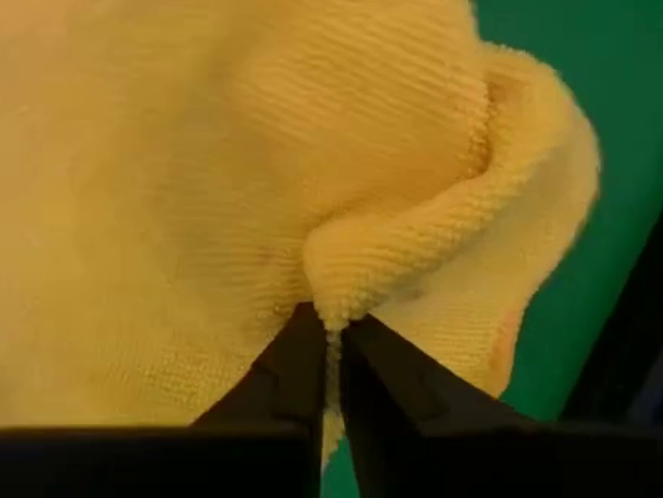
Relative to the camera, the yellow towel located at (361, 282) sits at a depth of 9.8 cm.
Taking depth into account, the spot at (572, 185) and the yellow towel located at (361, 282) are 5.6 cm apart.
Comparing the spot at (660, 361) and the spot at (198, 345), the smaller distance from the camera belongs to the spot at (198, 345).
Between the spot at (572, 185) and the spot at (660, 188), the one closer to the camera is the spot at (572, 185).
